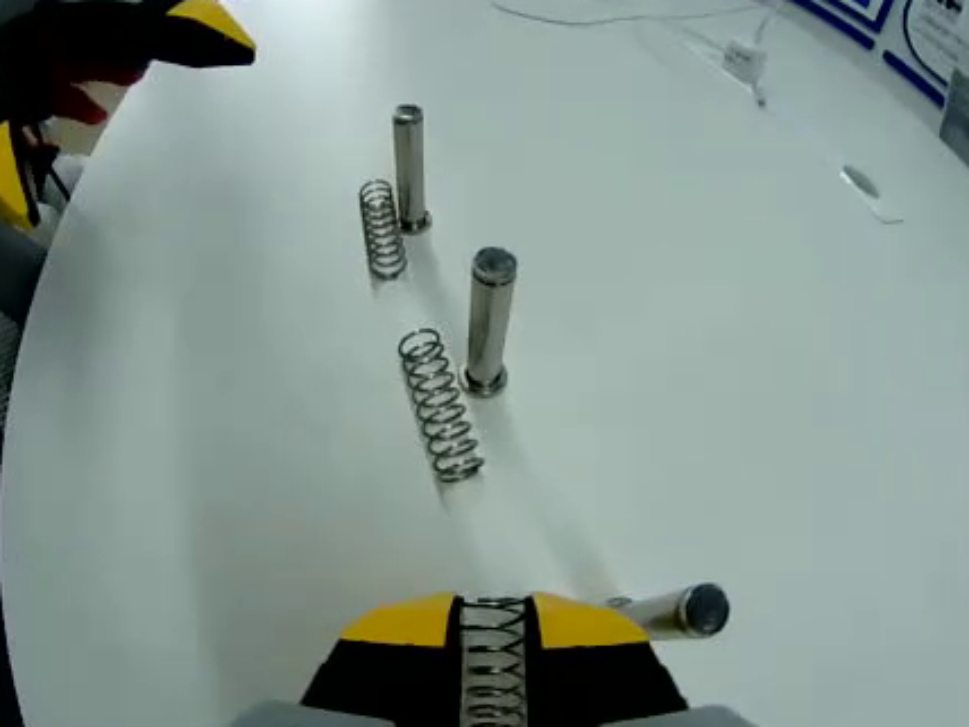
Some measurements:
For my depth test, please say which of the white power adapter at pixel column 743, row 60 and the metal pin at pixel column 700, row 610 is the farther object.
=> The white power adapter is the farther one.
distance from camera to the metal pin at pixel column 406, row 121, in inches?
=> Maybe 6.1 in.
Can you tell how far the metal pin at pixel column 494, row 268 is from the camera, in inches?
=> Close to 4.6 in.
